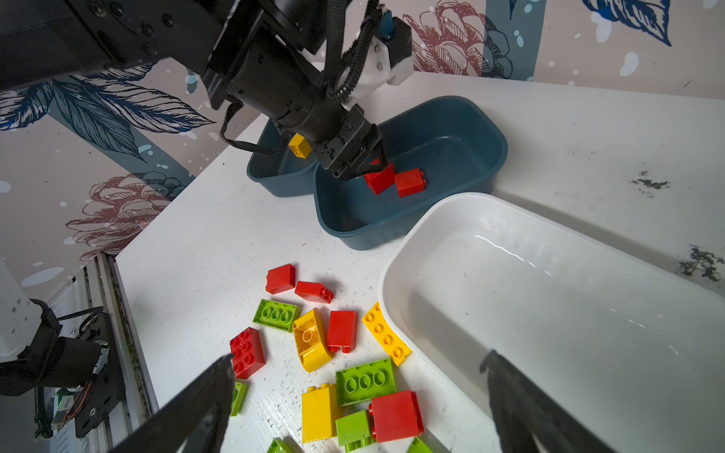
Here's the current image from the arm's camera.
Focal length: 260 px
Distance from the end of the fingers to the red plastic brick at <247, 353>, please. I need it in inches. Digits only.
11.6
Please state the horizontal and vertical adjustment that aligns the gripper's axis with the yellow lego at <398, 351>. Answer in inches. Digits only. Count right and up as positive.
[+1.6, -5.9]
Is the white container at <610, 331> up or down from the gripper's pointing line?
down
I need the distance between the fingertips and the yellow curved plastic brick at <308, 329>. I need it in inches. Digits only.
9.8
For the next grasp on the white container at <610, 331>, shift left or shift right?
right
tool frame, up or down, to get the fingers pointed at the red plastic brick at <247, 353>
down
